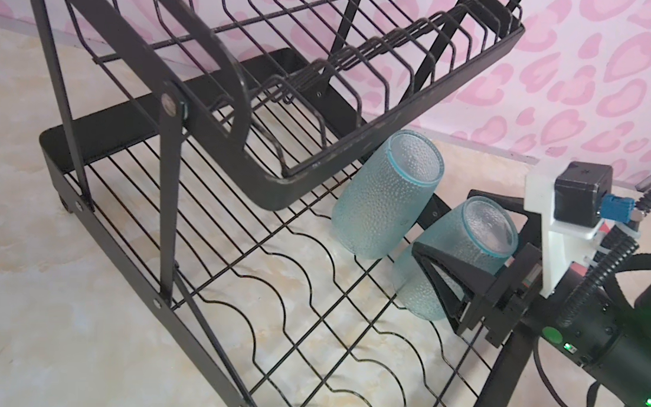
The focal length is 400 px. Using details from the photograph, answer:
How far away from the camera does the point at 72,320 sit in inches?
12.80

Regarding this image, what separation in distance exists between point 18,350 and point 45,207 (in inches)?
4.62

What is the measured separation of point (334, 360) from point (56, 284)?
237 millimetres

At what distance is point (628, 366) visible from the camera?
9.91 inches

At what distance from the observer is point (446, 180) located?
55.9cm

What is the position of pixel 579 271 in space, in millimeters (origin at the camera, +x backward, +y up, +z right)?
(-276, -47, 188)

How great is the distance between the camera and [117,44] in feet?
0.546

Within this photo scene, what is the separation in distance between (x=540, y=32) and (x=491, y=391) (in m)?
0.428

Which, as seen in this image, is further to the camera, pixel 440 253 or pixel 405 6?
pixel 405 6

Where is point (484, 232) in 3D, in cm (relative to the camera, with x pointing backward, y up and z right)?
(-32.7, -2.4, 13.7)

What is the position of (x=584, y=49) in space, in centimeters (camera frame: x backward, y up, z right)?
(-53.4, 19.9, 36.2)

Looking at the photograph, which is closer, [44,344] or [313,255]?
[44,344]

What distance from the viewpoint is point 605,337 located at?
0.262 metres

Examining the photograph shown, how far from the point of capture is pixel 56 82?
0.231 meters

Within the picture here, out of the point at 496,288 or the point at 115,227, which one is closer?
the point at 496,288

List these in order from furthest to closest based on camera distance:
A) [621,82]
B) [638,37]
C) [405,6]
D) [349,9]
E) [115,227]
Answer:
[621,82] > [638,37] > [405,6] > [349,9] > [115,227]

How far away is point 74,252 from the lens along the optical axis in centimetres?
35.3

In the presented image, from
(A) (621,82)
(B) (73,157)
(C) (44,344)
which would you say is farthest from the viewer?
(A) (621,82)

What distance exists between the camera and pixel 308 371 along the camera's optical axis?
13.33 inches

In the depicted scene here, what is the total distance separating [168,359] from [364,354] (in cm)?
16.8

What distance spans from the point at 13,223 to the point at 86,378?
141mm

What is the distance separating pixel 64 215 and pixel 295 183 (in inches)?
12.22

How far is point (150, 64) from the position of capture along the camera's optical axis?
0.158 metres
